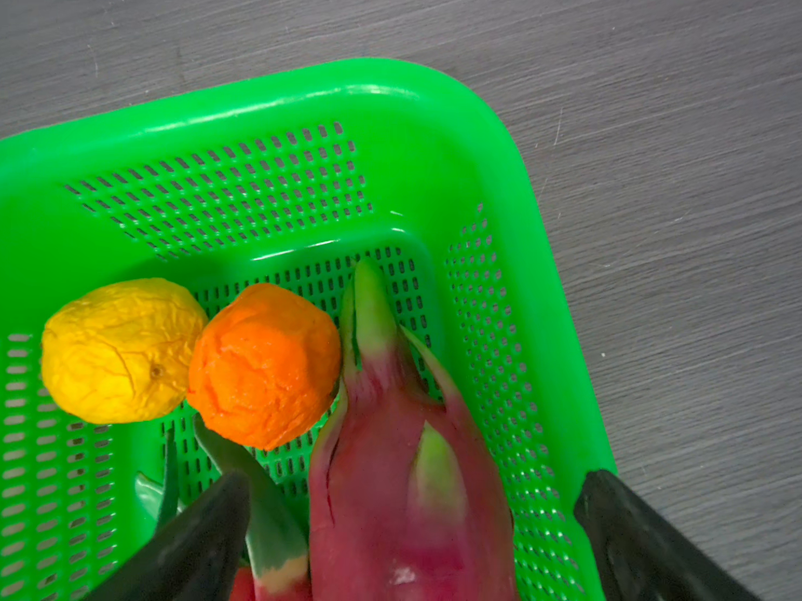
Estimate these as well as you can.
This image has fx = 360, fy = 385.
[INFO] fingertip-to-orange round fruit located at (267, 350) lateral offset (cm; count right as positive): -7.0
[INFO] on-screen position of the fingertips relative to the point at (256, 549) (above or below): above
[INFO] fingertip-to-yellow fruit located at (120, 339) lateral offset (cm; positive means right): -14.4
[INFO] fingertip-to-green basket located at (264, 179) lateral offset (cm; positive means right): -8.3
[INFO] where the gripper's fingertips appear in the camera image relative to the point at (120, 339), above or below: below
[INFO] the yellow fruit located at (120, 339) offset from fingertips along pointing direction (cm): 7.5
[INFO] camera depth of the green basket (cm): 18.2
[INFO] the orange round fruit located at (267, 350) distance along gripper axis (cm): 6.4
